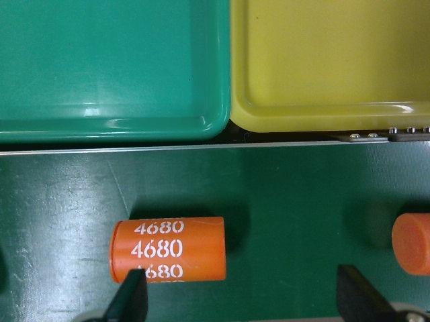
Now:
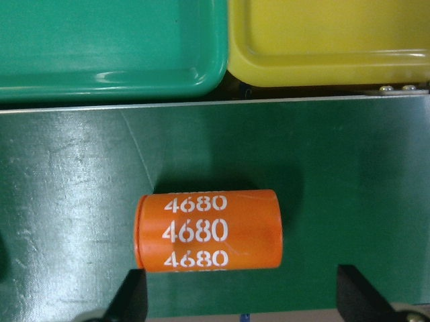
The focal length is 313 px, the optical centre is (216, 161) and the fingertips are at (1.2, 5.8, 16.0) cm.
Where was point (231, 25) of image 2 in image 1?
[233, 84]
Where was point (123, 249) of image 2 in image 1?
[104, 266]
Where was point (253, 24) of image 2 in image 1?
[251, 81]
